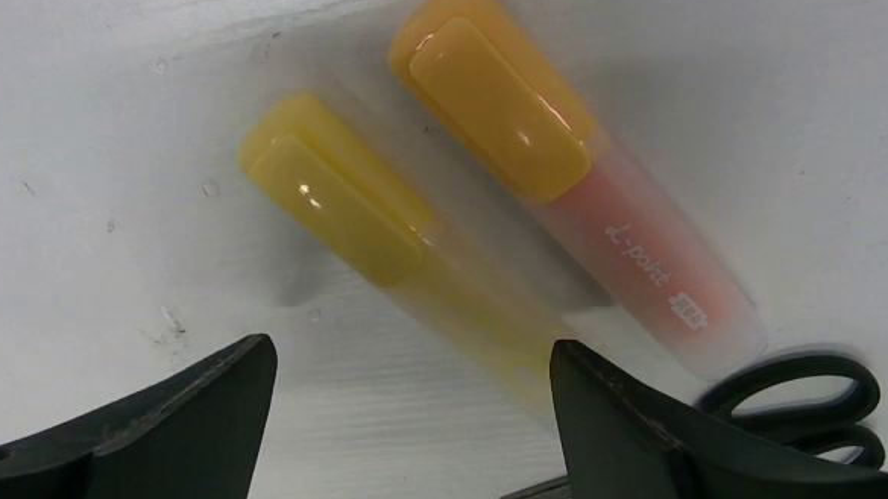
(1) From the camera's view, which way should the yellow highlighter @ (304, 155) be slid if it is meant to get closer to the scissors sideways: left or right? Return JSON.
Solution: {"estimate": "right"}
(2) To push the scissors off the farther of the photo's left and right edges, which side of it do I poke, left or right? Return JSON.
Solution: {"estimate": "right"}
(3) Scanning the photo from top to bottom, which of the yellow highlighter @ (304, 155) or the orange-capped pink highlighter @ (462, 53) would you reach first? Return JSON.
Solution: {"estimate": "the orange-capped pink highlighter"}
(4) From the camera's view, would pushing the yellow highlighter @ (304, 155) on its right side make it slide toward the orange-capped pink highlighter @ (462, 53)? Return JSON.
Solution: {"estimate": "no"}
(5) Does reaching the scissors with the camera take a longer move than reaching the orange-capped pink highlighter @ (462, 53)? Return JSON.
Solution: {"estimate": "yes"}
